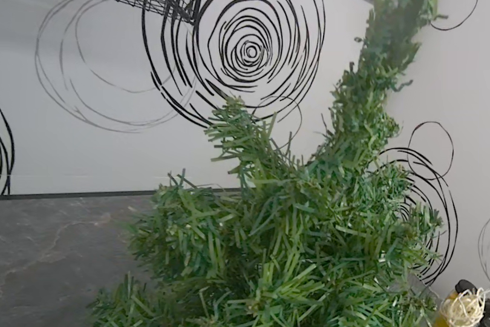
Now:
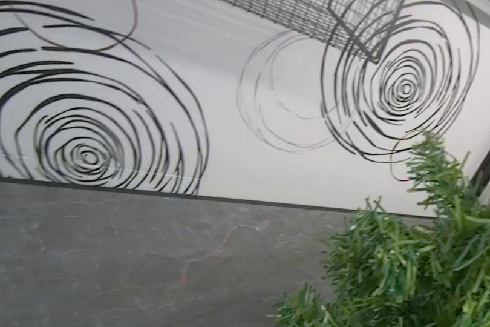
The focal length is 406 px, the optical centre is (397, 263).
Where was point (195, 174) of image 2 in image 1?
[1, 169]
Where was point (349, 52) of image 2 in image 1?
[171, 15]
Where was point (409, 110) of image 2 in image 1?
[260, 75]
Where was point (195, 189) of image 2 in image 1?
[5, 187]
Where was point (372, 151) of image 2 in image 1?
hidden
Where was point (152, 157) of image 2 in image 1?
out of view
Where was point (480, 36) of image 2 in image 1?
out of view
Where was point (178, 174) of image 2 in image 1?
out of view
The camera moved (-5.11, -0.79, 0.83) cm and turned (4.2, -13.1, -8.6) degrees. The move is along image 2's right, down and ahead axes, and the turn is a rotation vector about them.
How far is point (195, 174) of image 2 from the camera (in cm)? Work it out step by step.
Same point in image 1: (1, 169)
Lens distortion: small, but non-square pixels can throw off triangulation
Estimated depth: about 65.6 cm
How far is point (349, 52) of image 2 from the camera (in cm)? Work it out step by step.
Same point in image 1: (171, 15)
Lens distortion: small, but non-square pixels can throw off triangulation
Estimated depth: about 65.3 cm
